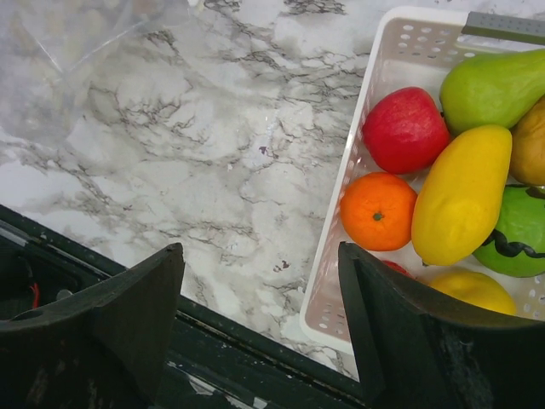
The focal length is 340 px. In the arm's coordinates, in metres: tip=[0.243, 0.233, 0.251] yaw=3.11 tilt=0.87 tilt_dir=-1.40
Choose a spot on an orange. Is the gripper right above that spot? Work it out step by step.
Orange: at (377, 204)
Going straight down, the gripper lands at: (321, 218)
Gap right in the picture ≈ 0.057 m
Gap up in the picture ≈ 0.018 m
Picture right, in the arm's axes = (cos(yaw), sin(yaw)) = (cos(3.11), sin(3.11)) = (-1.000, 0.032)
Picture up, in the arm's axes = (-sin(yaw), cos(yaw)) = (-0.032, -1.000)
Move = gap right × picture right + gap up × picture up = 0.057 × (-1.000, 0.032) + 0.018 × (-0.032, -1.000) = (-0.058, -0.016) m
New position = tip + move = (0.243, 0.233) + (-0.058, -0.016) = (0.185, 0.217) m
Distance to move = √((-0.058)² + (-0.016)²) = 0.060 m
Lined up (within 0.02 m)? 0.060 ≥ 0.02, so no
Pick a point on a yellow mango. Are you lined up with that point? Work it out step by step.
Yellow mango: at (458, 202)
Going straight down, the gripper lands at: (321, 218)
Gap right in the picture ≈ 0.114 m
Gap up in the picture ≈ 0.019 m
Picture right, in the arm's axes = (cos(yaw), sin(yaw)) = (cos(3.11), sin(3.11)) = (-1.000, 0.032)
Picture up, in the arm's axes = (-sin(yaw), cos(yaw)) = (-0.032, -1.000)
Move = gap right × picture right + gap up × picture up = 0.114 × (-1.000, 0.032) + 0.019 × (-0.032, -1.000) = (-0.115, -0.015) m
New position = tip + move = (0.243, 0.233) + (-0.115, -0.015) = (0.128, 0.218) m
Distance to move = √((-0.115)² + (-0.015)²) = 0.116 m
Lined up (within 0.02 m)? 0.116 ≥ 0.02, so no
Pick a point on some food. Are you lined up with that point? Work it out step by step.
Food: at (405, 132)
Going straight down, the gripper lands at: (321, 218)
Gap right in the picture ≈ 0.081 m
Gap up in the picture ≈ 0.078 m
Picture right, in the arm's axes = (cos(yaw), sin(yaw)) = (cos(3.11), sin(3.11)) = (-1.000, 0.032)
Picture up, in the arm's axes = (-sin(yaw), cos(yaw)) = (-0.032, -1.000)
Move = gap right × picture right + gap up × picture up = 0.081 × (-1.000, 0.032) + 0.078 × (-0.032, -1.000) = (-0.083, -0.075) m
New position = tip + move = (0.243, 0.233) + (-0.083, -0.075) = (0.160, 0.158) m
Distance to move = √((-0.083)² + (-0.075)²) = 0.112 m
Lined up (within 0.02 m)? 0.112 ≥ 0.02, so no
